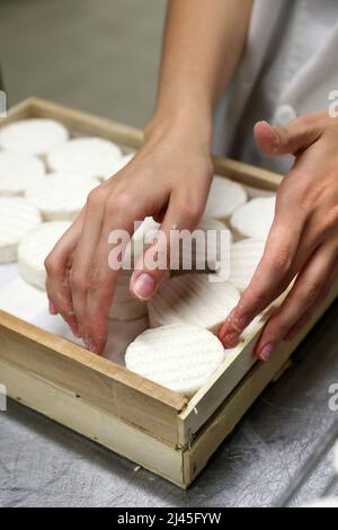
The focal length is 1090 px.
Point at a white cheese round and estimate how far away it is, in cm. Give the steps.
Location: (176, 356)
Edge pixels: (125, 355), (223, 359)
Apparent span = √((223 - 125)² + (359 - 355)²) = 98 px
Physical span ≈ 6.8 cm
Depth = focal length · physical span / apparent span = 1090 · 6.8 / 98 = 75.6 cm
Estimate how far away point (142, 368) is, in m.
0.748
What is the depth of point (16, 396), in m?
0.808
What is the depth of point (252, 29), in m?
0.973
